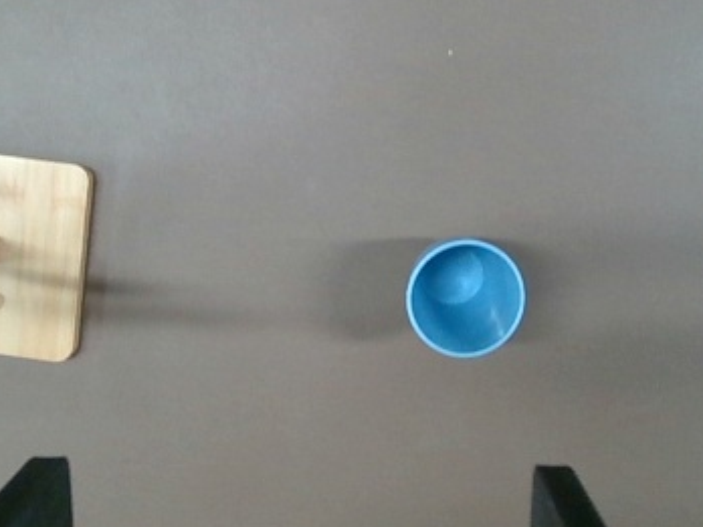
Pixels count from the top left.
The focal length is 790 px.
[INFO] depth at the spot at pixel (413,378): 0.643 metres
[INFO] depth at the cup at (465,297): 0.628 metres
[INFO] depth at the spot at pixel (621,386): 0.639 metres
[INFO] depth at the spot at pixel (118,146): 0.622 metres
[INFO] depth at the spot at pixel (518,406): 0.644 metres
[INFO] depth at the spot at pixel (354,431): 0.650 metres
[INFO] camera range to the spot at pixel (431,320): 0.585 metres
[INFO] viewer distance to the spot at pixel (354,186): 0.622 metres
